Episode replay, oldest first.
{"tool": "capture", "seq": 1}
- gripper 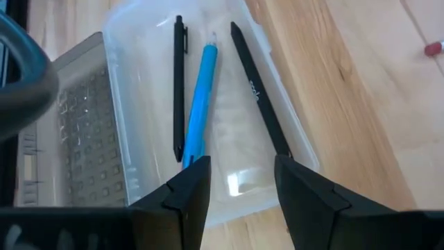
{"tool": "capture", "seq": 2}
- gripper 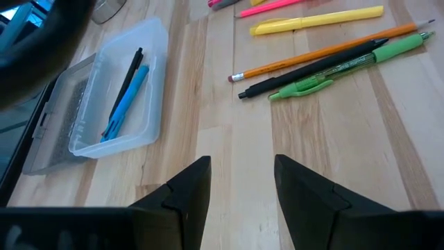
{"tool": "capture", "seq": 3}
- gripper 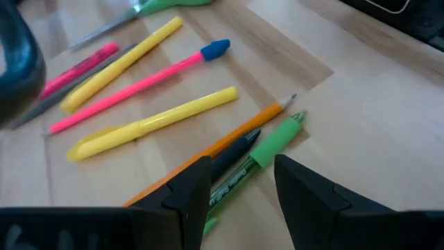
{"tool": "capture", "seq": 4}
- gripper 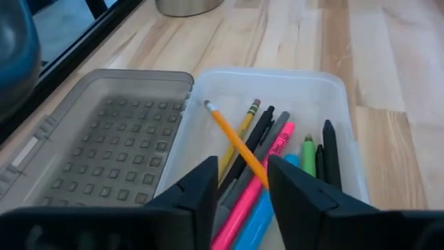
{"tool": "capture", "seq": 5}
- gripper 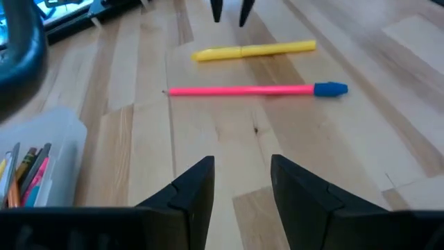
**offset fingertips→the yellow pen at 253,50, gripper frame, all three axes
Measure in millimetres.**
22 mm right / 50 mm up / 161 mm forward

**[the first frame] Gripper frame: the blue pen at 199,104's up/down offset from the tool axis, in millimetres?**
9 mm up

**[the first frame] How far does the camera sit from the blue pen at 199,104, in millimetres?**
187 mm

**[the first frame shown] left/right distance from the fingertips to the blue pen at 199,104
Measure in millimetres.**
30 mm left

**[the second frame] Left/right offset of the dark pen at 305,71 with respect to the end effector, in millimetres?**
71 mm right

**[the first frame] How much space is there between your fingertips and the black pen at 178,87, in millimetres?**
120 mm

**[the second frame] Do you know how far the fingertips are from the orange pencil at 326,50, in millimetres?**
174 mm

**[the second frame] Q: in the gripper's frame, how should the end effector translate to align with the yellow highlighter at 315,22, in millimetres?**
89 mm right / 80 mm up

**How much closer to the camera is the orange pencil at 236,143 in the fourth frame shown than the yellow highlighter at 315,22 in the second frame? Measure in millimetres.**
48 mm

